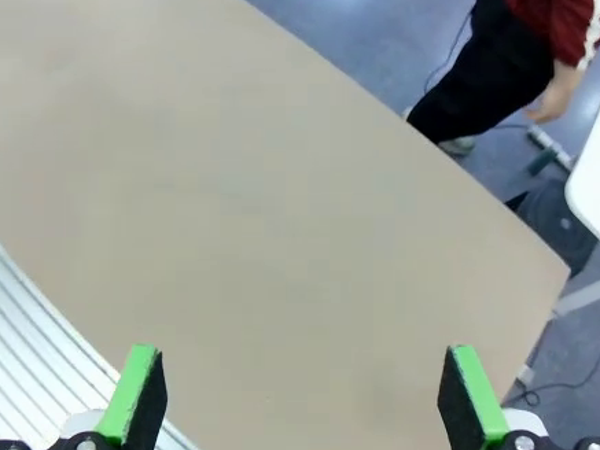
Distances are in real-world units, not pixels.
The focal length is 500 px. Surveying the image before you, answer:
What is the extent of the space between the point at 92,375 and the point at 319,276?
384 millimetres

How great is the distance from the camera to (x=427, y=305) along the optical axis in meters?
0.704

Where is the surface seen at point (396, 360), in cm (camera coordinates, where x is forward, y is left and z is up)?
(66.4, -13.4, -18.7)

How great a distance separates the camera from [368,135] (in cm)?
79.7

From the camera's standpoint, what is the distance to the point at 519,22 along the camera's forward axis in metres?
0.984

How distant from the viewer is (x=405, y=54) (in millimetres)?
2117

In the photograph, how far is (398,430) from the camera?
0.627 m

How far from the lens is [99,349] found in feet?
1.944

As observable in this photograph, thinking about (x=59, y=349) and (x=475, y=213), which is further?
(x=475, y=213)

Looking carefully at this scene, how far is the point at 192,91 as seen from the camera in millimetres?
764

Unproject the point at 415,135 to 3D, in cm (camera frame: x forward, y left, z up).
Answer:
(81.6, -19.4, 15.1)

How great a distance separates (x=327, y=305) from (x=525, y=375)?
1299 millimetres

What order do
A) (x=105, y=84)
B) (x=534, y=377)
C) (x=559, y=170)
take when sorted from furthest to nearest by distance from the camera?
(x=559, y=170)
(x=534, y=377)
(x=105, y=84)

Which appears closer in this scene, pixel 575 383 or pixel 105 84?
pixel 105 84

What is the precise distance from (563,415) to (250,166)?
1.601m

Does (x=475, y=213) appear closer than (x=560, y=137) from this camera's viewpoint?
Yes

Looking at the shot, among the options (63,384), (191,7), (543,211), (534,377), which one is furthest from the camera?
(534,377)

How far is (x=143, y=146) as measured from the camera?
0.712 meters

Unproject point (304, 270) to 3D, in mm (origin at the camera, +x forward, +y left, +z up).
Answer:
(688, -6, -64)

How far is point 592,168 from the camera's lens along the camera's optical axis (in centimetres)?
89.5

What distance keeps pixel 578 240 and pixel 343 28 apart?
1.349m

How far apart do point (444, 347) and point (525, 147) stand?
1.669m

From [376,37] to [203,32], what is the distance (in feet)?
4.896
